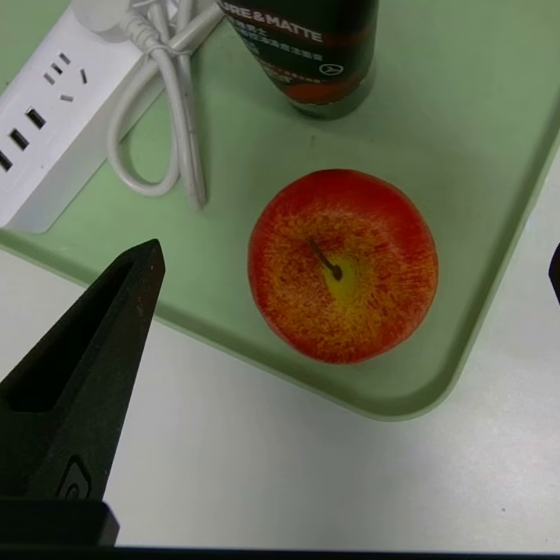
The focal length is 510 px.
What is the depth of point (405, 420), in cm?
24.2
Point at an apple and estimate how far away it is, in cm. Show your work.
Position in the image: (343, 265)
Opposite edges: (298, 179), (384, 350)
Size in pixels = sqrt((384 - 298)^2 + (350 - 179)^2) = 191 px
True size: about 7.3 cm
Distance from the camera = focal length * true size / size in pixels = 510 * 7.3 / 191 = 19.5 cm
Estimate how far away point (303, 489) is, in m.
0.265
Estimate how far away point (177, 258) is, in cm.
27.2
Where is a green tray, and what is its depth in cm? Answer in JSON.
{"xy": [451, 131], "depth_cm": 24.3}
